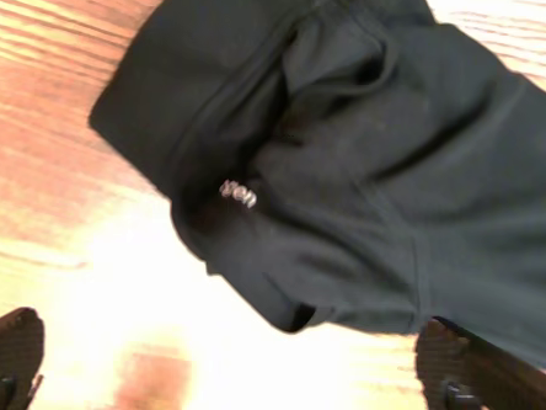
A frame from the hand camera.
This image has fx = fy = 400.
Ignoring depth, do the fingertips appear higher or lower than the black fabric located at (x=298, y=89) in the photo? lower
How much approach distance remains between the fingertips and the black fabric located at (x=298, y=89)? 15.7 cm
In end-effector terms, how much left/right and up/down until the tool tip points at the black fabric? 3.7 cm right; 2.4 cm up
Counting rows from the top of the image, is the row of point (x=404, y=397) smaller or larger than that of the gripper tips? larger
